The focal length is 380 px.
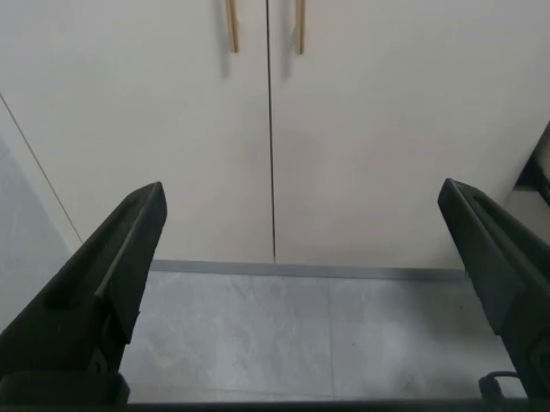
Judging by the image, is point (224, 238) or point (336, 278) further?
point (336, 278)

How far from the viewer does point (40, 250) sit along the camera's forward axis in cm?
73.4

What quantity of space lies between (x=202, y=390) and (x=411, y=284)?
0.541 meters

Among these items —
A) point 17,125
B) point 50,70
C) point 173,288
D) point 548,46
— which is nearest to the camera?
point 548,46

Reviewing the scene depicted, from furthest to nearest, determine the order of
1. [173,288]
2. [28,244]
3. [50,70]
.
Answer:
[173,288]
[28,244]
[50,70]

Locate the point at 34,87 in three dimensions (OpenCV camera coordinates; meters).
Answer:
(-0.361, -0.179, 0.560)

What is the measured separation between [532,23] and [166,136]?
53.3 centimetres

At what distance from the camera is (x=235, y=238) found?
0.778 metres

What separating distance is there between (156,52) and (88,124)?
18.0 centimetres

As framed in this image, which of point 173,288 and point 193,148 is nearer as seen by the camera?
point 193,148

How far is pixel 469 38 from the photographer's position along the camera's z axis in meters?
0.478

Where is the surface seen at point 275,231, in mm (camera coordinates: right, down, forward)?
(1, 52, 758)

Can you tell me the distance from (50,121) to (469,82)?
0.640m

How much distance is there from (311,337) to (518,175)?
1.694ft

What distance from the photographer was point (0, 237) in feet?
2.088

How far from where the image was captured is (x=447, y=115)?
55.5cm

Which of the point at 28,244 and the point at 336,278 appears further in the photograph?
the point at 336,278

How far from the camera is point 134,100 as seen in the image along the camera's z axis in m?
0.567

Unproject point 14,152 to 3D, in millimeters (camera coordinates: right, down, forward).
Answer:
(-455, -93, 648)

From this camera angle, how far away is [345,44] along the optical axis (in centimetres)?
49.3

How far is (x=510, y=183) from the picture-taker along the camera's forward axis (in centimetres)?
63.3

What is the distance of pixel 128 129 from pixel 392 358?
0.678m

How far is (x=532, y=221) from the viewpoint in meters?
0.672
